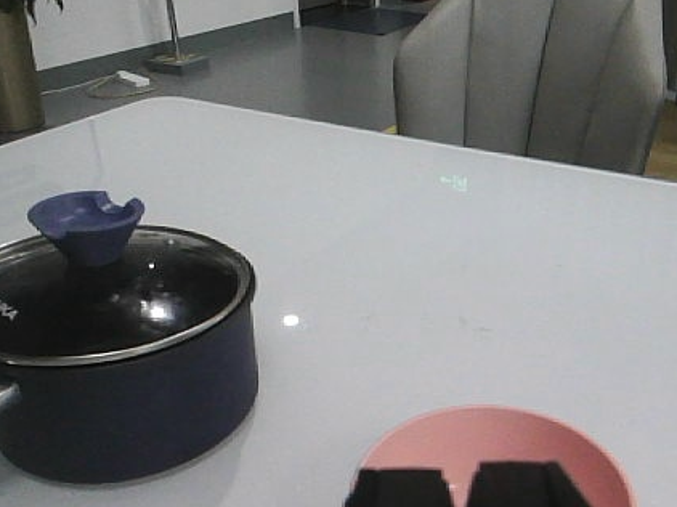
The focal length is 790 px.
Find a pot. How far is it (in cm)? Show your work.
Pixel: (101, 329)
Edge pixels: (95, 191), (95, 482)
Apparent size = 482 - 191 = 291 px
Actual size ~ 16.9 cm
Distance from the camera = focal length * actual size / apparent size = 790 * 16.9 / 291 = 45.9 cm
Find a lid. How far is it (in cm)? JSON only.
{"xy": [26, 304], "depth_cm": 43.7}
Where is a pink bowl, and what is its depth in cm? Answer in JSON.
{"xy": [454, 440], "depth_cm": 42.7}
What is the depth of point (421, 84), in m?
1.402
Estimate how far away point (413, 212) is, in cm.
80.7
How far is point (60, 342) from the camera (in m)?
0.414
